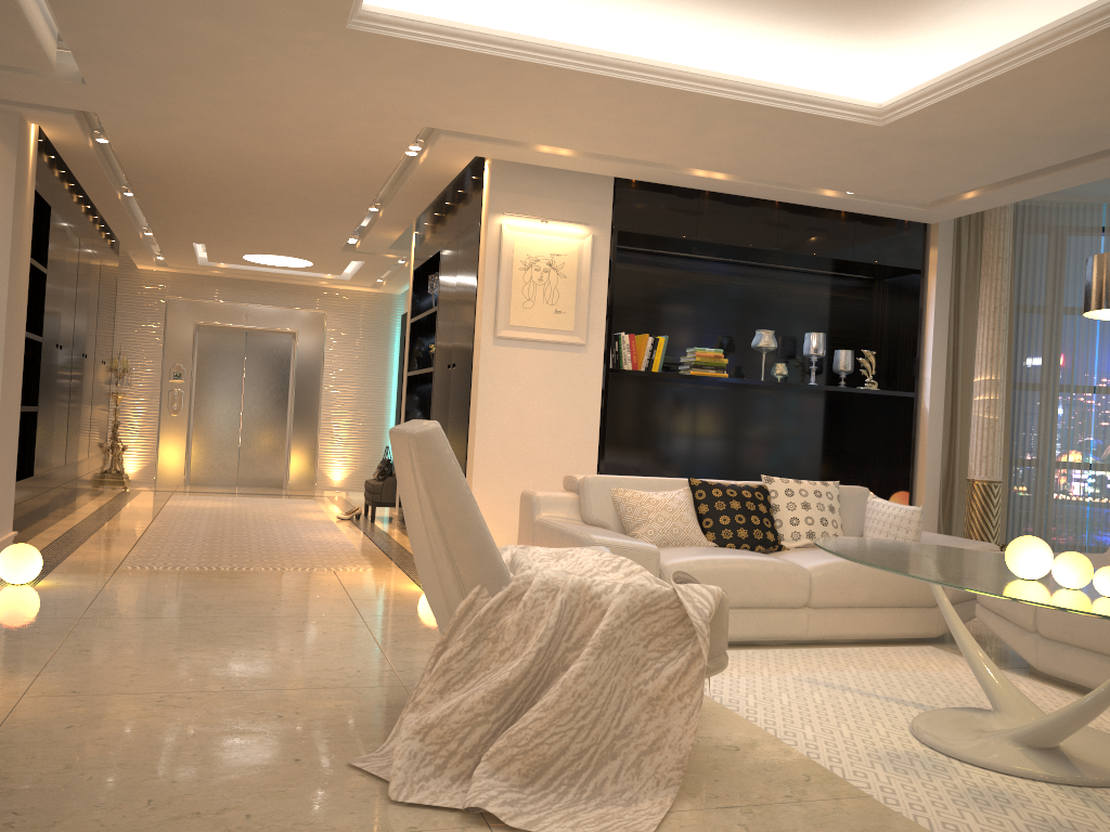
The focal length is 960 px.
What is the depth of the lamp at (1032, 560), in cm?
317.0
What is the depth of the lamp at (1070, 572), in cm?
300.5
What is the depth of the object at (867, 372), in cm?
710.4
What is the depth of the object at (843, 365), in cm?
732.5
